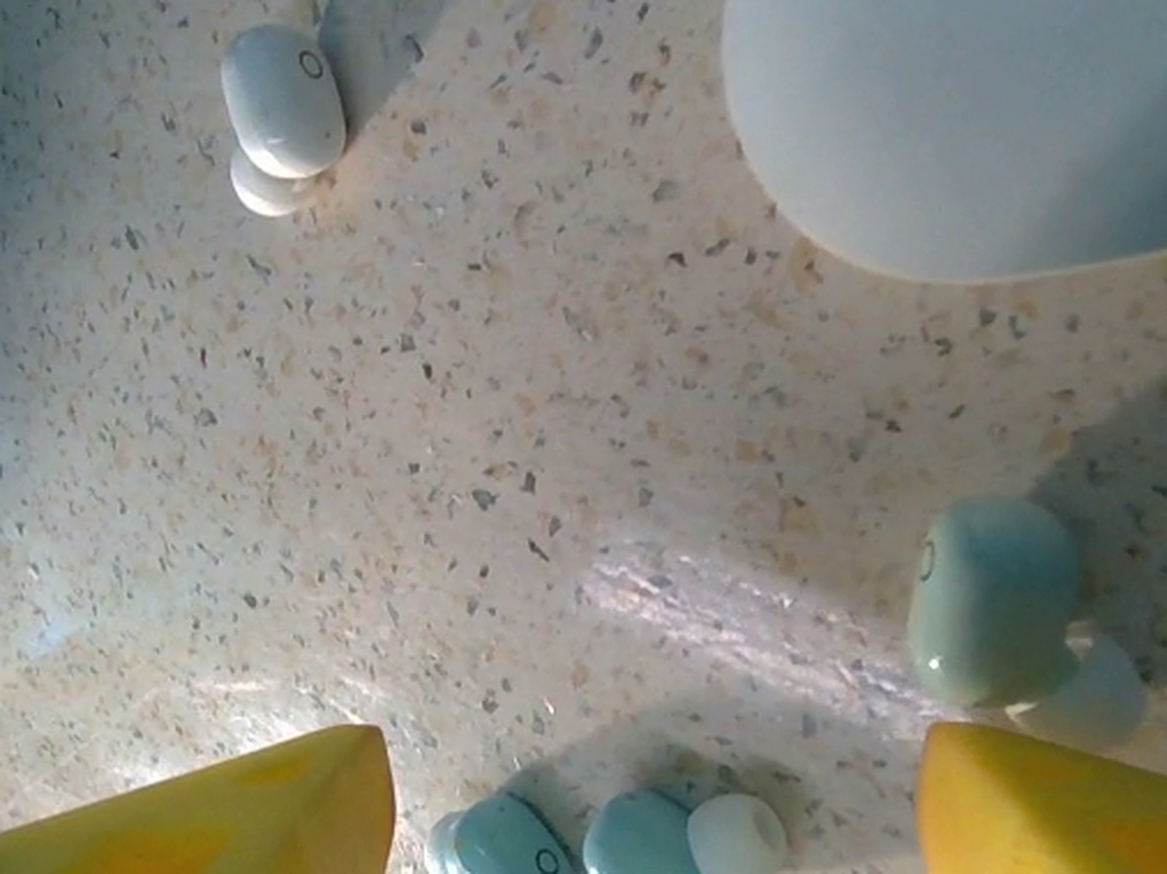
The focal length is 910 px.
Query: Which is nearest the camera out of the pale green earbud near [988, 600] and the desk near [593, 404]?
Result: The pale green earbud, by the look of it.
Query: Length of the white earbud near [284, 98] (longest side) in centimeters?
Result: close to 2.6cm
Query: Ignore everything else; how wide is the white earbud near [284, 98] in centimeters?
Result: Something like 1.6cm.
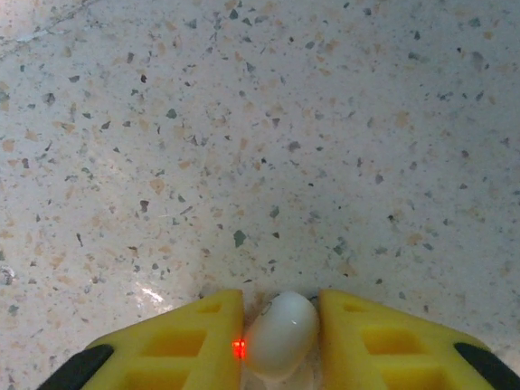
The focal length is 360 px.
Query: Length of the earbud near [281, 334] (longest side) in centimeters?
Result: close to 2.1cm
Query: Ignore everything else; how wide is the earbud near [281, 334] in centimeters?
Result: Something like 1.4cm.
